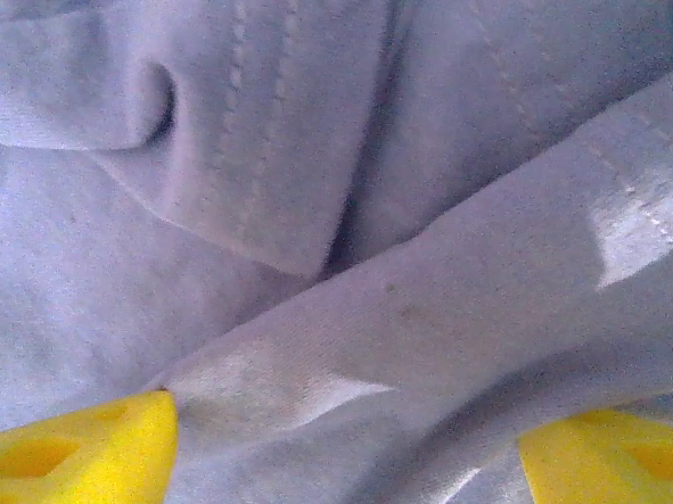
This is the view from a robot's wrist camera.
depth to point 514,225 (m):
0.07
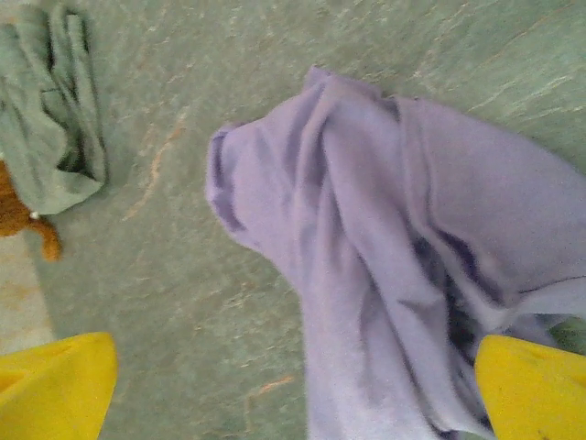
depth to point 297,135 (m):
0.24
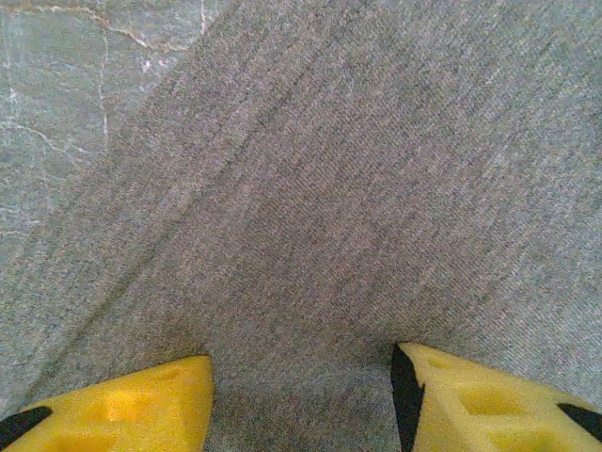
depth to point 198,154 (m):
0.09
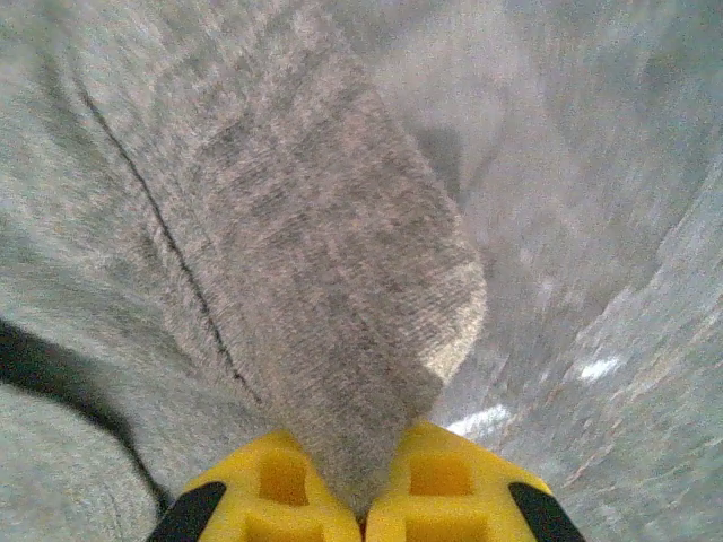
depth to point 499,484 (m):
0.06
